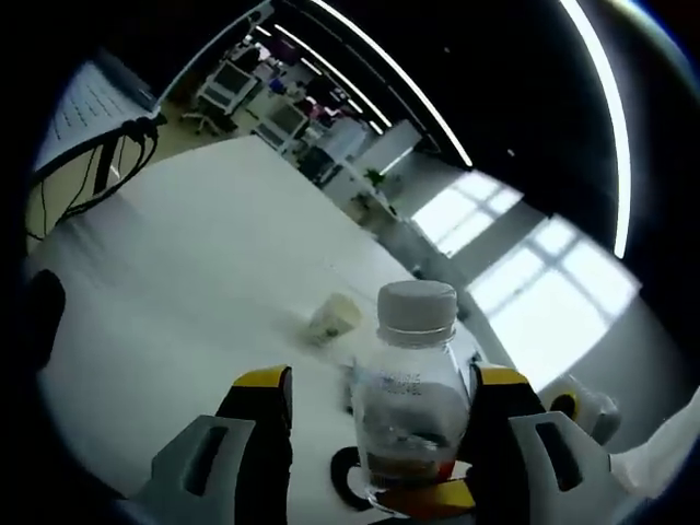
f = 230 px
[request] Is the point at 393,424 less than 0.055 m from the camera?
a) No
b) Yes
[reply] a
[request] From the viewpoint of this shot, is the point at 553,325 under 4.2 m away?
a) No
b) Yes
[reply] b
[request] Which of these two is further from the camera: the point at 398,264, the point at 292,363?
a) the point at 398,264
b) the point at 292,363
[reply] a
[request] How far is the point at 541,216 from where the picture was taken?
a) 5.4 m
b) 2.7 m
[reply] b
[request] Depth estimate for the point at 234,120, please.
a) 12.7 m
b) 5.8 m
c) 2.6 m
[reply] c
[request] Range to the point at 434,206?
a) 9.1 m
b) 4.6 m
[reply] b
